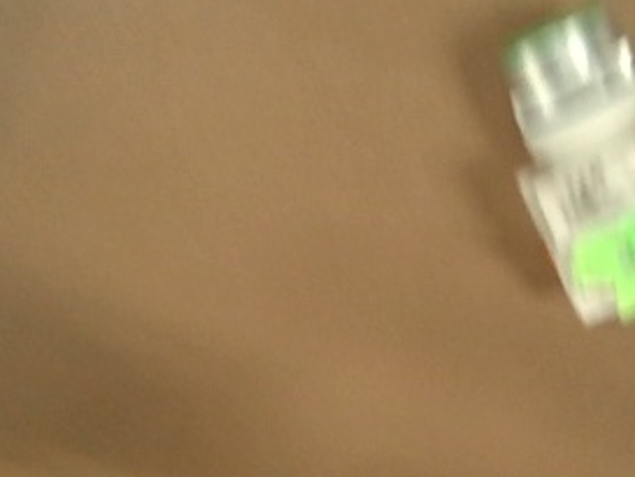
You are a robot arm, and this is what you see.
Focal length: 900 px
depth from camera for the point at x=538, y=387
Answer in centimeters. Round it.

23 cm

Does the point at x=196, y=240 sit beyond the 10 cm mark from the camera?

yes

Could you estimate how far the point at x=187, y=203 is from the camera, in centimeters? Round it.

23 cm

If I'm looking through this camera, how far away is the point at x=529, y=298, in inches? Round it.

9 in

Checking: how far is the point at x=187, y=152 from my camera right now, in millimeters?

223 mm

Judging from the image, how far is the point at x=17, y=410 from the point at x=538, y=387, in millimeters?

136 mm

